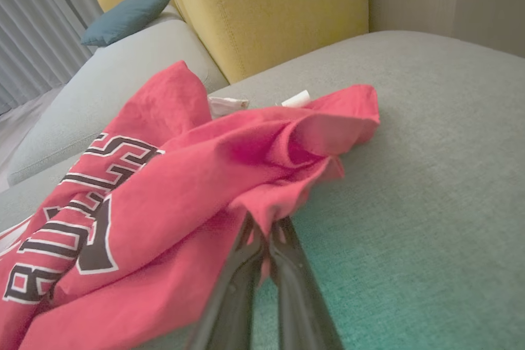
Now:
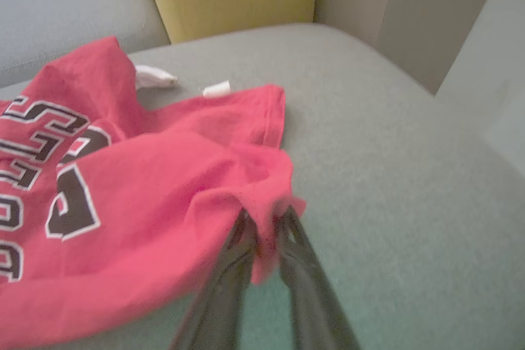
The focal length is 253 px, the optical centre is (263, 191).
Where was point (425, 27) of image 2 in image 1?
[505, 6]
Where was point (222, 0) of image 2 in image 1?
[277, 33]
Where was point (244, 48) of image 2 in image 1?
[309, 66]
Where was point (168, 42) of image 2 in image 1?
[229, 84]
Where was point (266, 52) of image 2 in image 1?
[335, 64]
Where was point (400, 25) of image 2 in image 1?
[476, 9]
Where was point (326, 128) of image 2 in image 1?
[435, 119]
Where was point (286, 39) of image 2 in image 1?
[351, 49]
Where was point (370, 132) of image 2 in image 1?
[497, 115]
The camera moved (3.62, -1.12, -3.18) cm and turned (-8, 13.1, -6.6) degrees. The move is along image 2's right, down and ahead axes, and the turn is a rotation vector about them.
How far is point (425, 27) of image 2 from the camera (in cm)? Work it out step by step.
Match in image 1: (505, 6)
Lens distortion: too large to triangulate
Depth by eye ≈ 45.6 cm
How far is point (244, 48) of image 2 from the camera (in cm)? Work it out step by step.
Match in image 1: (309, 66)
Lens distortion: small
Without the rotation = (309, 66) rotated by (8, -13.1, 6.6) degrees = (269, 25)
Parallax in x = 269 - 244 = 25 px
Pixels from centre = 269 - 263 = 6 px
Depth = (focal length * move right - pixels from centre * move ahead) / parallax = (253 * 3.62 - 6 * (-3.18)) / 25 = (915.86 - (-19.08)) / 25 = 934.94 / 25 = 37.4 cm
